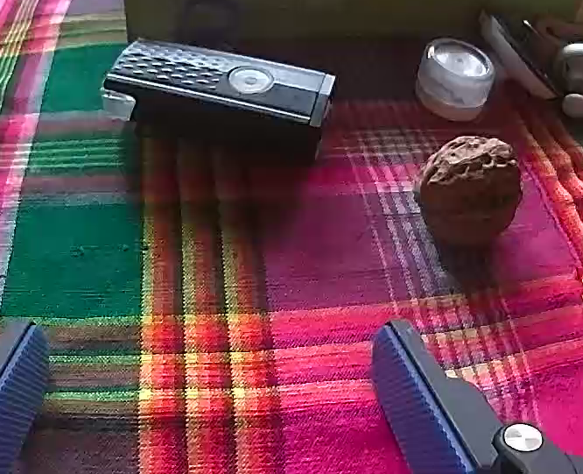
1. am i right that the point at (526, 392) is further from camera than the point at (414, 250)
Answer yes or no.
no
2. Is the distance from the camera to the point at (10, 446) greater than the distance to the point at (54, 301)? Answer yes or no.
no
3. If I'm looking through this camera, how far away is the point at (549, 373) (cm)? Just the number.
12.9
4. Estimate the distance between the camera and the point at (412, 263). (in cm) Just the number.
14.6
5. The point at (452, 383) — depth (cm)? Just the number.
9.5
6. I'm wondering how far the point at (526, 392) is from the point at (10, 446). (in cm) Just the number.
11.8
